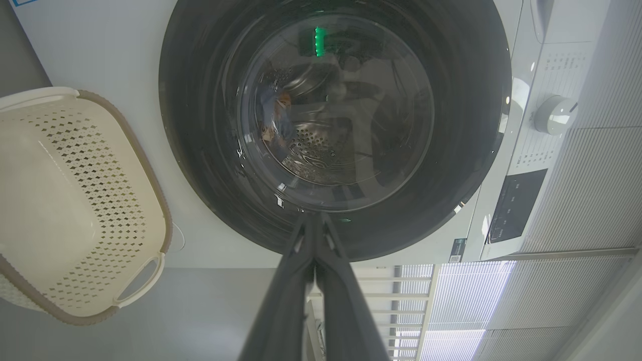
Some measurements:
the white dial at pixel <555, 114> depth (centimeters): 32.4
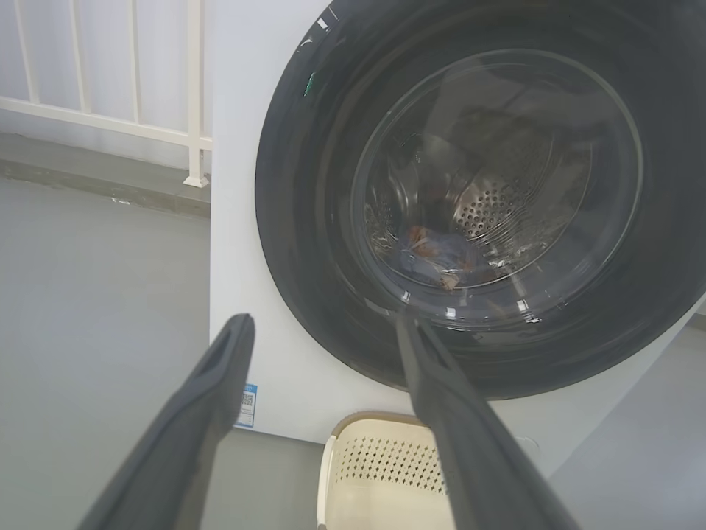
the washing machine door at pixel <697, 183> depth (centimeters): 32.5
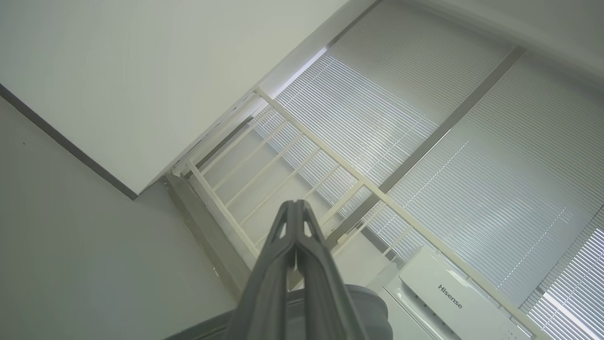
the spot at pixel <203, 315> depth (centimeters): 99.4
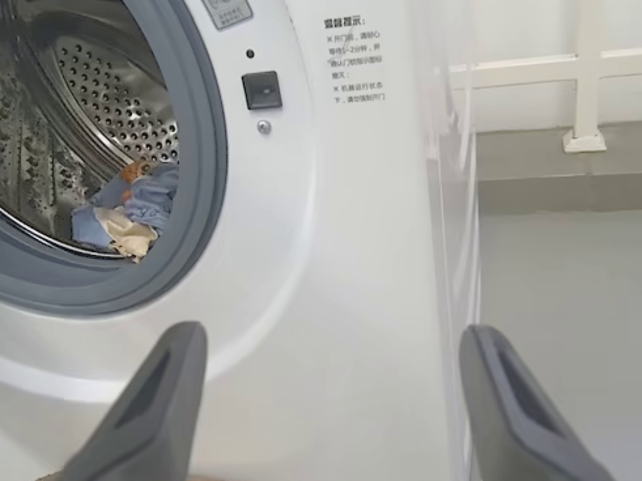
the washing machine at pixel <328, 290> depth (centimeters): 41.3
